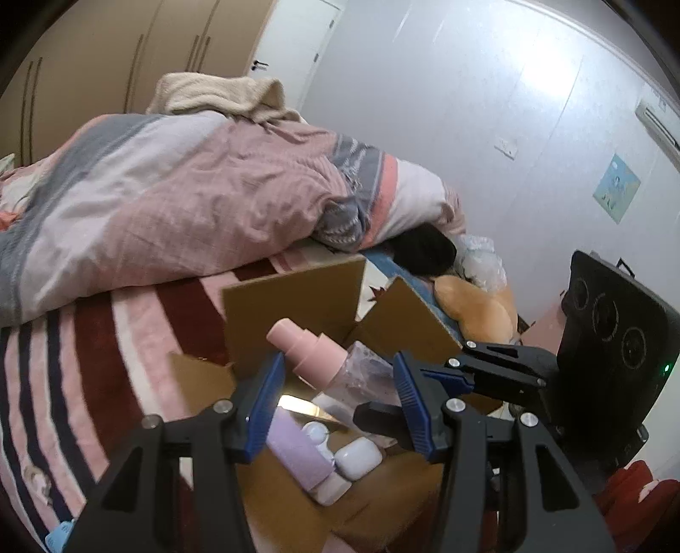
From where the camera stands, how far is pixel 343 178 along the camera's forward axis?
0.50 metres

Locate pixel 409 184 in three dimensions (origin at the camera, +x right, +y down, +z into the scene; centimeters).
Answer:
(17.6, -25.5, 59.2)

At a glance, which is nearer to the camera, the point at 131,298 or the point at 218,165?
the point at 131,298

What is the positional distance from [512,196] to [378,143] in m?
1.22

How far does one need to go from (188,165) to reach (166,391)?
0.42 meters

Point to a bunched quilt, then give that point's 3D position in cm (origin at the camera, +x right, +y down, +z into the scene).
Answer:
(191,203), at (-22.1, -12.7, 33.4)

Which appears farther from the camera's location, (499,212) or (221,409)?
(499,212)

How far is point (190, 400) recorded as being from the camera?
0.11 metres

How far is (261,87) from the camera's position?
588 mm

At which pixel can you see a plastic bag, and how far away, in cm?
[480,259], 44.1 cm

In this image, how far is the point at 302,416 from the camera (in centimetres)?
27.0

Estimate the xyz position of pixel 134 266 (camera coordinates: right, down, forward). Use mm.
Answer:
(-283, -29, 281)

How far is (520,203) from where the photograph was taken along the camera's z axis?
141.3 cm

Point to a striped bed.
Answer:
[85,361]

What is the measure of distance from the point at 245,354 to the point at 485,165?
1.96 metres

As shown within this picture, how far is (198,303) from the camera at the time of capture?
0.33m

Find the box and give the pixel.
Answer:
(293, 298)

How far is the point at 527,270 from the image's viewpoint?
1.52m

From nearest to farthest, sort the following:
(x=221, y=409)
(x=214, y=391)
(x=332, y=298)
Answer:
(x=221, y=409) → (x=214, y=391) → (x=332, y=298)

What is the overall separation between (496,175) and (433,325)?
1.83 metres

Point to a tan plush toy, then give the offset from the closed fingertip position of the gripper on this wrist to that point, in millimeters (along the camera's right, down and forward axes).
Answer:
[476, 306], offset (283, 3, 351)

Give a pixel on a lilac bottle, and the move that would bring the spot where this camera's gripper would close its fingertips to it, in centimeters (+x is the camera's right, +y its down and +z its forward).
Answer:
(298, 451), offset (-3.7, 11.8, 7.7)

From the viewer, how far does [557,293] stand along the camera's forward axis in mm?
1385
